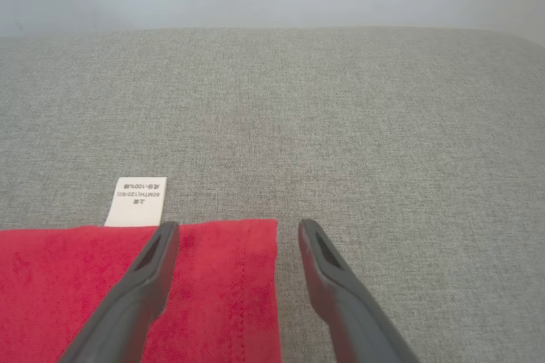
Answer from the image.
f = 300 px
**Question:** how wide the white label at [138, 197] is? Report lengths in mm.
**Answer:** 26

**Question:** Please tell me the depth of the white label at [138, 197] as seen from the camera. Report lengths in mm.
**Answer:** 153

